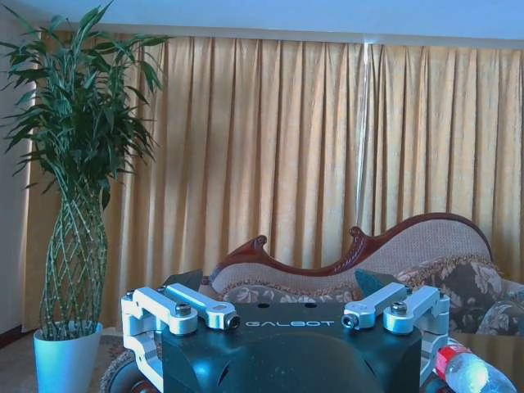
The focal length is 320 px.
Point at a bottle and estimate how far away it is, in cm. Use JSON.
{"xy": [464, 372], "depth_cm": 45.0}
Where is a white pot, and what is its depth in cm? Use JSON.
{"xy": [64, 362], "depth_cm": 165.0}
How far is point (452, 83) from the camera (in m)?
2.49
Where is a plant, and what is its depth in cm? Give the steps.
Pixel: (80, 123)
Edge pixels: (83, 17), (85, 334)
Size in pixels = sqrt((85 - 83)**2 + (334 - 17)**2) = 317 px
True size ~ 169.1 cm
Distance = focal length * true size / size in pixels = 320 * 169.1 / 317 = 170.7 cm
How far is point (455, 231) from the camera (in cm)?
186.0
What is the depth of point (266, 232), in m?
2.42
